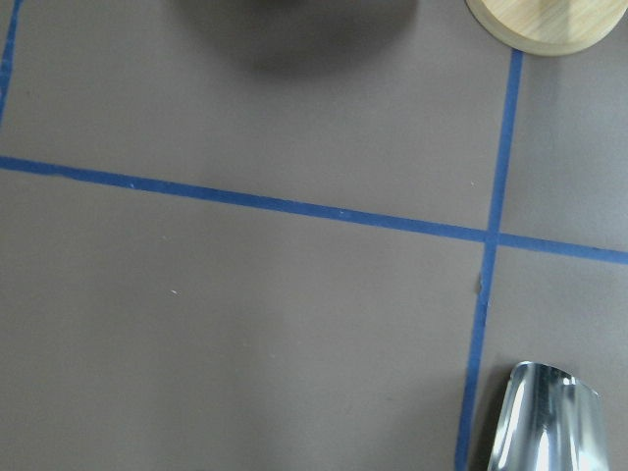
From where this photo was taken, how far away is the point at (317, 95)?

Maybe 36.2 cm.

From where this photo was taken, how far away is the point at (27, 374)?

Maybe 34.2 cm.

From where this photo was taken, how far away is the point at (130, 70)?

Maybe 35.6 cm.

From where this photo was taken, how far away is the point at (197, 38)?

Maybe 36.0 cm.

From where this photo was taken, how far away is the point at (205, 26)?

Maybe 36.1 cm.

